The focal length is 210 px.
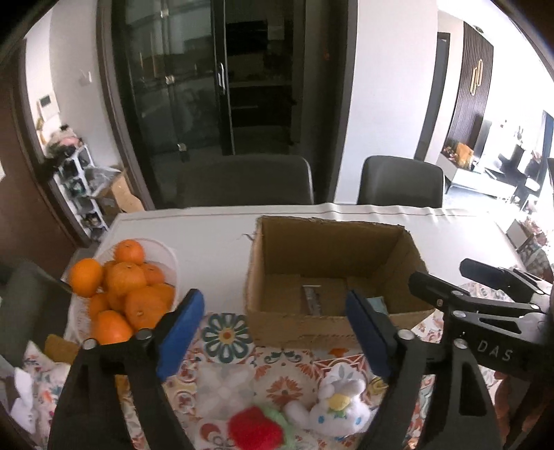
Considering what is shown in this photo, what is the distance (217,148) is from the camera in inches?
53.44

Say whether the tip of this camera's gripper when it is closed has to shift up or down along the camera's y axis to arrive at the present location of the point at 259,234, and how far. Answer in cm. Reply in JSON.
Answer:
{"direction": "up", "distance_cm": 3.6}

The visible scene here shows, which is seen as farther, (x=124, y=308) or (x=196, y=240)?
(x=196, y=240)

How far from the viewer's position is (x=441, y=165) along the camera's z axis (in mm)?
1964

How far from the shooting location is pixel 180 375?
0.890 ft

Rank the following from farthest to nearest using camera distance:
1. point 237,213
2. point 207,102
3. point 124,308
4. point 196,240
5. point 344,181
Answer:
point 344,181, point 207,102, point 237,213, point 196,240, point 124,308

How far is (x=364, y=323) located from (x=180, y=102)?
1.49 metres

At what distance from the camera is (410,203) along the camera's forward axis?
60.4cm

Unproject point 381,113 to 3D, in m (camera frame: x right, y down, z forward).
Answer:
(0.680, -0.779, 1.072)

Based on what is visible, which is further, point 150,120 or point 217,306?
point 150,120

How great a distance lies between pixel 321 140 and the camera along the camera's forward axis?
1.46 m

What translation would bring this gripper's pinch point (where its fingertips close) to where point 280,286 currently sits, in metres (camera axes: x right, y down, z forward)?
(0.012, 0.058, 0.253)

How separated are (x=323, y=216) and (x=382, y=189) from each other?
0.24 m

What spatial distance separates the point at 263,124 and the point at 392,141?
218.9cm

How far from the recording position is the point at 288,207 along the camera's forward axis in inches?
22.08

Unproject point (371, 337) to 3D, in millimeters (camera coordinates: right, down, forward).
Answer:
(44, 47, 83)

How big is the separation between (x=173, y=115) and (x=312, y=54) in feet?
3.27

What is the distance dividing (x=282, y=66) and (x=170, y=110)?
212.4cm

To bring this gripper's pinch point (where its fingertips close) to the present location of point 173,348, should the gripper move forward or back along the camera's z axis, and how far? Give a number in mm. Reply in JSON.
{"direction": "back", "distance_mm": 53}

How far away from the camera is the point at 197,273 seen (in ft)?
1.36

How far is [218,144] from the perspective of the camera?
133.7cm

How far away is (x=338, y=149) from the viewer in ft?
4.19

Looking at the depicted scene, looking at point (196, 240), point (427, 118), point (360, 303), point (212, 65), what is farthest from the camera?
point (427, 118)

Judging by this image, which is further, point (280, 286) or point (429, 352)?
point (280, 286)

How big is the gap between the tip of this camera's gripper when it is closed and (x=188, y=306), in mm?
54

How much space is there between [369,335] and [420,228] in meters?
0.57

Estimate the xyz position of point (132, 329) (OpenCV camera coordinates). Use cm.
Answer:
(-21.3, 14.0, 24.4)
